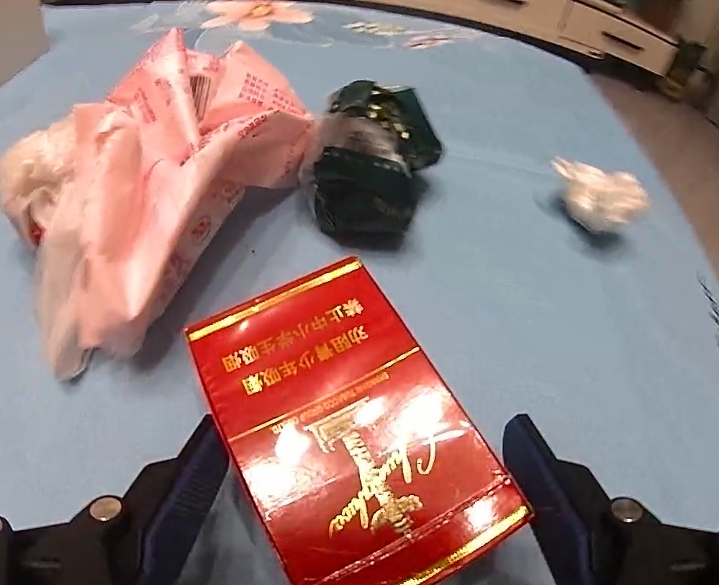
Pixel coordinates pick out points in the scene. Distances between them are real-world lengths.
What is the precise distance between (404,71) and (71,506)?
1.103 ft

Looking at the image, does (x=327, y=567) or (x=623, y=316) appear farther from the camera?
(x=623, y=316)

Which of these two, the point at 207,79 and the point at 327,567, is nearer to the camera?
the point at 327,567

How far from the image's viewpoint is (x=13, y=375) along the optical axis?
0.13 meters

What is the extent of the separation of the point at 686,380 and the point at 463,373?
123mm

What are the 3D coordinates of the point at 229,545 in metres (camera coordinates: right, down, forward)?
(-0.039, 0.075, 0.113)

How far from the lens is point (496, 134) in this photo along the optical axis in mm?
270

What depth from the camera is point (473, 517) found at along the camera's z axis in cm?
8.3

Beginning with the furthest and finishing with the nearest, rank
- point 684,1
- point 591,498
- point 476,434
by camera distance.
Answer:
point 684,1 → point 476,434 → point 591,498

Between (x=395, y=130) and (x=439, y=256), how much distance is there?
5.9 cm

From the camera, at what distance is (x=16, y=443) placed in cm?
11.6

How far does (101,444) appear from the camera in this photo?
0.12 m

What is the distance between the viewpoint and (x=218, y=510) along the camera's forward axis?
0.12 m

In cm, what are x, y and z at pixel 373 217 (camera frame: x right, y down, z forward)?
(0.6, -3.0, 17.6)

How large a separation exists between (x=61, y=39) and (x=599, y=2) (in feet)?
6.20

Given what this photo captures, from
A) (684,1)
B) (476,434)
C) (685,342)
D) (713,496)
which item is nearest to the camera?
(476,434)

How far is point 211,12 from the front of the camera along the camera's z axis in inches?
14.20

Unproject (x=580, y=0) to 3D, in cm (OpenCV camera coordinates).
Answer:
(89.2, -120.2, 135.0)

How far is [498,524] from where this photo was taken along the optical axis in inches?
3.22

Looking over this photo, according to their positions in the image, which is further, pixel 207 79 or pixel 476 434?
pixel 207 79

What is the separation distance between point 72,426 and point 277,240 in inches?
4.43

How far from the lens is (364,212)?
0.575ft
